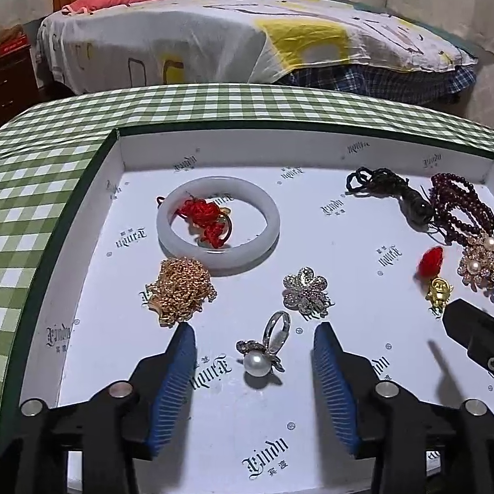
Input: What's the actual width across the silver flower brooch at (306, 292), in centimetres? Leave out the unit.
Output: 2.2
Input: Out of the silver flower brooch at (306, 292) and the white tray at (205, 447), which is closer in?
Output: white tray
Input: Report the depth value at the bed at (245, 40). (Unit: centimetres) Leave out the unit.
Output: 38.8
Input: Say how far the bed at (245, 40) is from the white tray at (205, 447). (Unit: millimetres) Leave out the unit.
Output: 489
